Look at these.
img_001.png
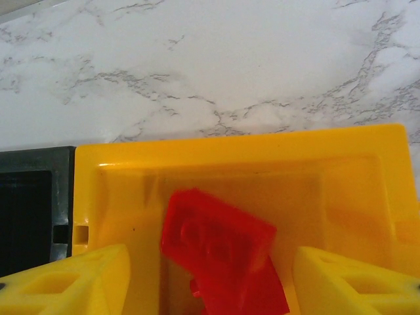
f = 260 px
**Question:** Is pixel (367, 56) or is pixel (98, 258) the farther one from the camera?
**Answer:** Farther: pixel (367, 56)

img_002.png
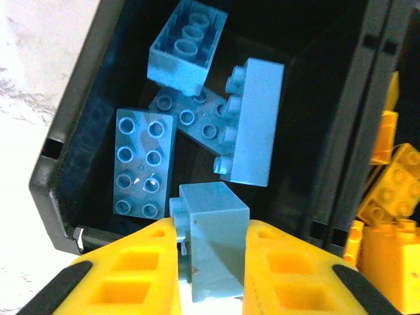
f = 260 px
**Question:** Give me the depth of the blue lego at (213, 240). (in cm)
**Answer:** The depth is 8.1 cm.

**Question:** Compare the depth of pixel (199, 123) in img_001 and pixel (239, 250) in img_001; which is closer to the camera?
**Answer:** The nearer one is pixel (239, 250) in img_001.

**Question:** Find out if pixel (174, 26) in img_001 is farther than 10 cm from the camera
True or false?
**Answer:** true

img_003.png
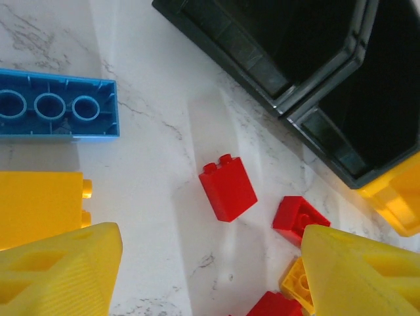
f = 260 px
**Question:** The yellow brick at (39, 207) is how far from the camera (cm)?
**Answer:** Close to 10.9 cm.

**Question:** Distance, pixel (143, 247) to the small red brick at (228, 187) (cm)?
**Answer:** That's roughly 6.9 cm.

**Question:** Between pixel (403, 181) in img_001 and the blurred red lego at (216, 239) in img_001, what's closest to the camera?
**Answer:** Pixel (403, 181) in img_001 is nearer.

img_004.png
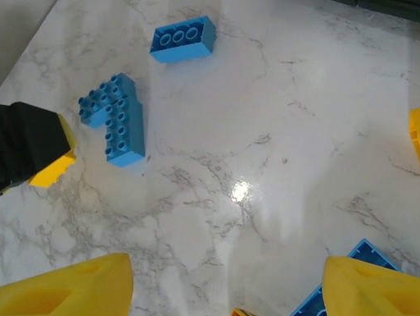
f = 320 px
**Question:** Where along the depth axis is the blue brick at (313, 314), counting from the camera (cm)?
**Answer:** It's about 18.3 cm away.

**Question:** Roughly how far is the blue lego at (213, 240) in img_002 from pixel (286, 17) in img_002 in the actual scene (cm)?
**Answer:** It comes to 14.0 cm.

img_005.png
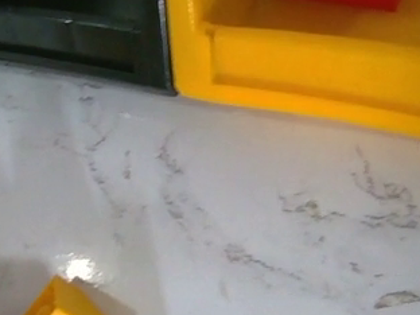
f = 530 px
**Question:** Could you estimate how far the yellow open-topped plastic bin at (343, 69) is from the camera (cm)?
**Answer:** The depth is 17.5 cm.

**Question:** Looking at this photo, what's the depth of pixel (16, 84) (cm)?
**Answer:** Pixel (16, 84) sits about 26.3 cm away.

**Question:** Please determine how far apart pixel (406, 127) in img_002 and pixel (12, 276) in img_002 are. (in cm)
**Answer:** About 30.2 cm, straight-line.

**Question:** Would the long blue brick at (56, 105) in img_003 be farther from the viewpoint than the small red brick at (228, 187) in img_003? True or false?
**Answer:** false

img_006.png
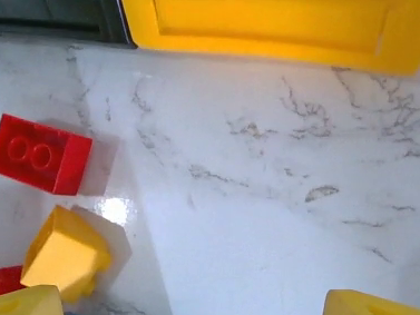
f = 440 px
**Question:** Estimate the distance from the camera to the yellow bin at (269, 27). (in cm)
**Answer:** The yellow bin at (269, 27) sits about 17.3 cm away.

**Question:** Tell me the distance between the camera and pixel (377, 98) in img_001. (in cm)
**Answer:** About 15.8 cm from the camera.

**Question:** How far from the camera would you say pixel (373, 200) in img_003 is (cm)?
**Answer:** That's 26.2 cm.

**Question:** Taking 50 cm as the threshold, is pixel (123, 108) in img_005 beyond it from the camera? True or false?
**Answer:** false

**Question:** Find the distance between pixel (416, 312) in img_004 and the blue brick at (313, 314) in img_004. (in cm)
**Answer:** roughly 12.6 cm

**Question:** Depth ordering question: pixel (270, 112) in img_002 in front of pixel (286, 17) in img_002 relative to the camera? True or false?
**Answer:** true

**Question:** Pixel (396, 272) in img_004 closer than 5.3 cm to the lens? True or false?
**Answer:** false

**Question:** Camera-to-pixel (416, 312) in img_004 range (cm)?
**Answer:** Its depth is about 7.0 cm.

